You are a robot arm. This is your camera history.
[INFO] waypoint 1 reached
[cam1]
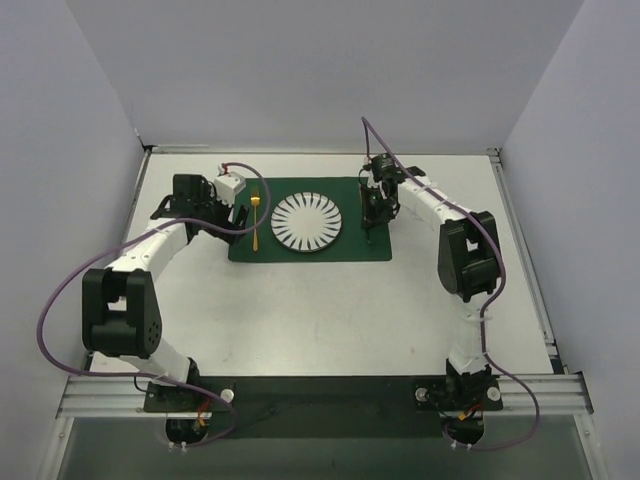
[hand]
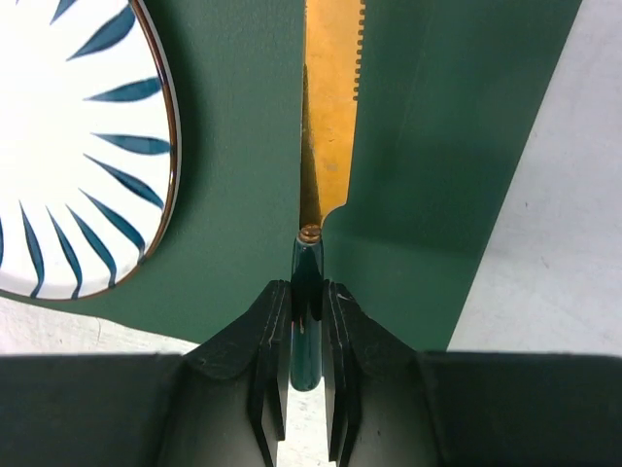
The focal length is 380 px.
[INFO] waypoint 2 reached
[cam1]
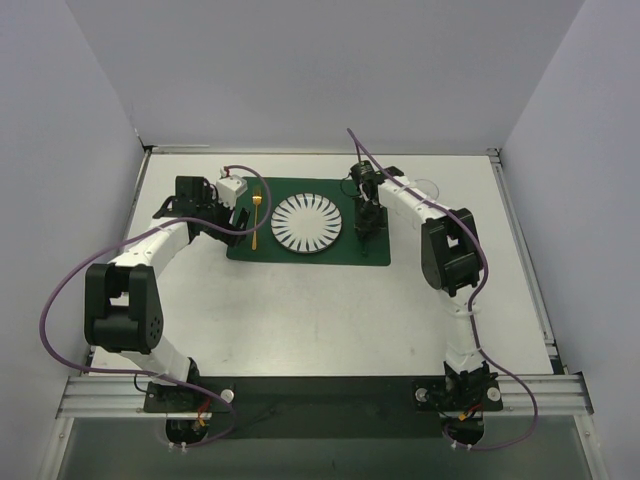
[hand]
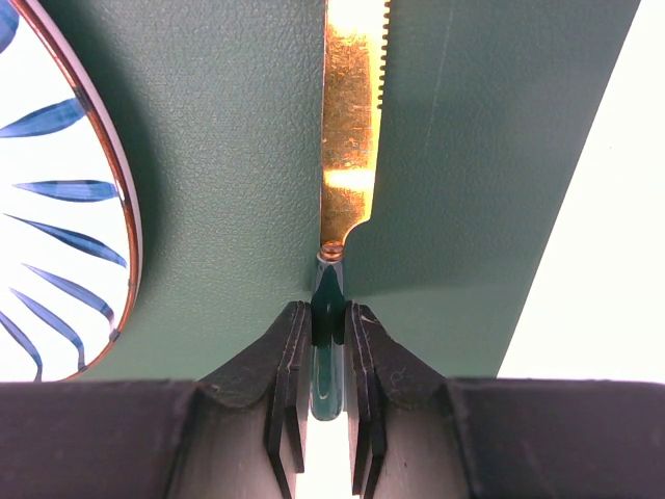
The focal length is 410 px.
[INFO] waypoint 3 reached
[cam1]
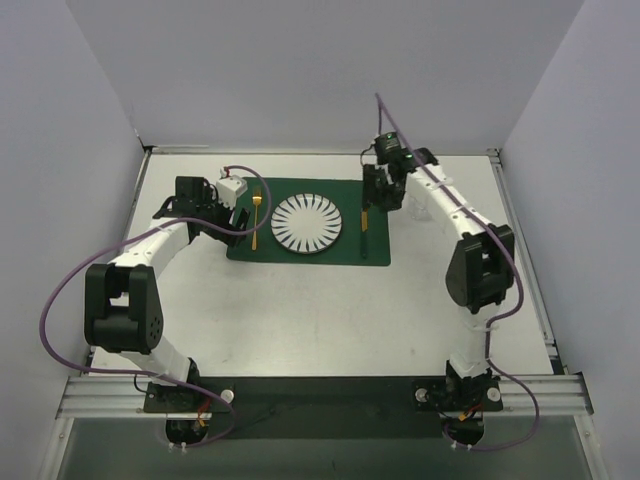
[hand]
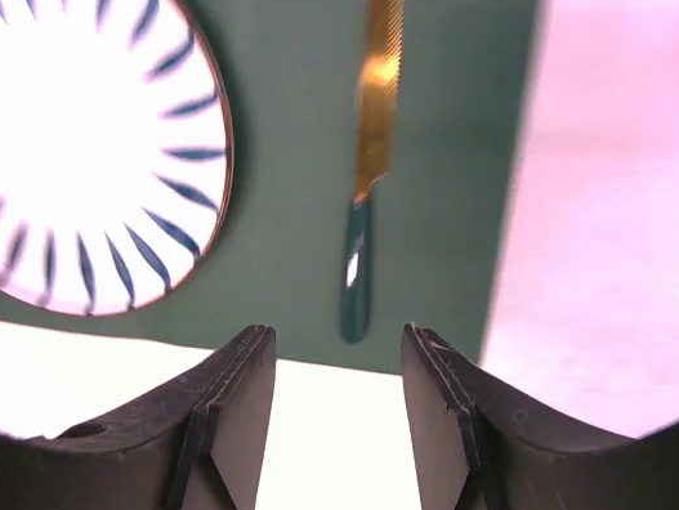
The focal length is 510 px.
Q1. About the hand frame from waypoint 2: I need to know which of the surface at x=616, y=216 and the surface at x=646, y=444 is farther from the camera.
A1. surface at x=616, y=216

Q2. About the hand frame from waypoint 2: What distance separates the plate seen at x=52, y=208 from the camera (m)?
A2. 0.138

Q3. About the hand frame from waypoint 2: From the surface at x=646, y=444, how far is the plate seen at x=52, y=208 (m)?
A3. 0.163

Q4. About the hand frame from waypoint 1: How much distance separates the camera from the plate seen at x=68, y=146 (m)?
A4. 0.187

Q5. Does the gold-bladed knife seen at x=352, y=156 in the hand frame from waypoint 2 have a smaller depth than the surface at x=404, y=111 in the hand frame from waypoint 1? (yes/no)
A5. Yes

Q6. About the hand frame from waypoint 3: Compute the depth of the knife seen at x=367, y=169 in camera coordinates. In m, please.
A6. 0.255

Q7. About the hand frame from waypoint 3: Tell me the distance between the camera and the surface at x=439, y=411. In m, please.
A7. 0.097

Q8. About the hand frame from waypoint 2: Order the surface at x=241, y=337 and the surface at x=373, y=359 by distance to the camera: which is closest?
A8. surface at x=373, y=359

